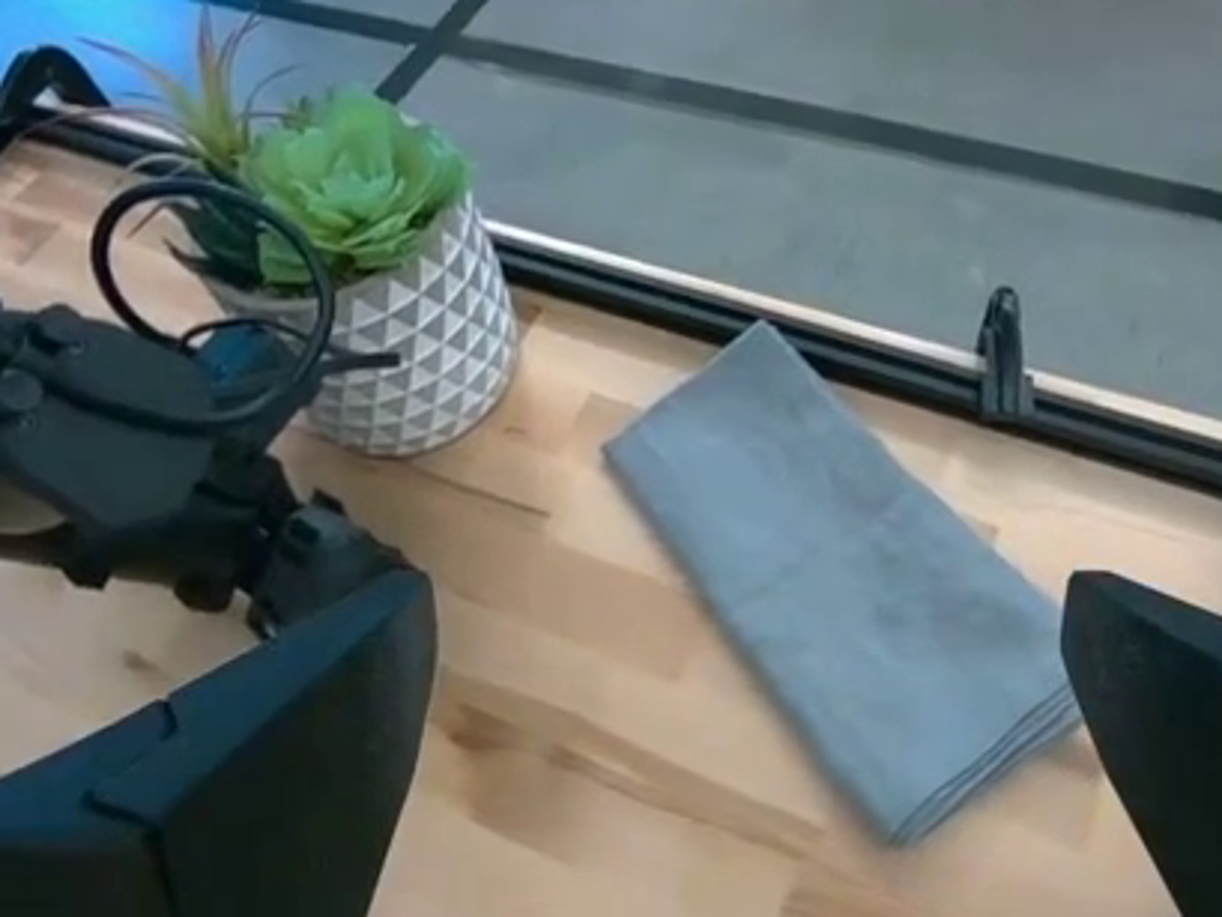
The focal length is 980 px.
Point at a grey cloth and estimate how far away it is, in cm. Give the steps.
Pixel: (891, 628)
Opposite edges: (707, 368), (1000, 772)
Apparent size = √((1000 - 707)² + (772 - 368)²) = 499 px
Actual size ≈ 23.6 cm
Distance = focal length × actual size / apparent size = 980 × 23.6 / 499 = 46.3 cm
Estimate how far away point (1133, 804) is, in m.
0.10
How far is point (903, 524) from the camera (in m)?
0.47
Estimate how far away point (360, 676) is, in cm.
8.4
